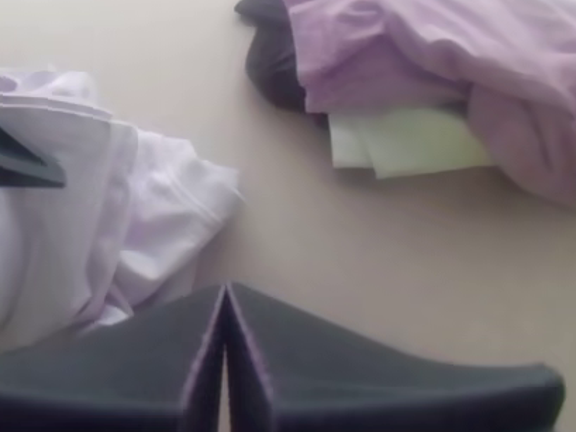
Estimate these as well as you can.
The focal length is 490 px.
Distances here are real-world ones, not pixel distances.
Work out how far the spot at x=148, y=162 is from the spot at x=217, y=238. The distance is about 8.3 centimeters.
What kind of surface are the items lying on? They are lying on a plain, smooth, beige surface.
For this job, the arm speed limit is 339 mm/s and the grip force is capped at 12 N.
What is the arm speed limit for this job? The arm speed limit is 339 mm/s.
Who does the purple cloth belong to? The photo can't tell me who owns the purple cloth.
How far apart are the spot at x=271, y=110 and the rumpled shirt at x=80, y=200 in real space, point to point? Around 17.8 centimeters.
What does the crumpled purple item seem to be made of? Soft fabric
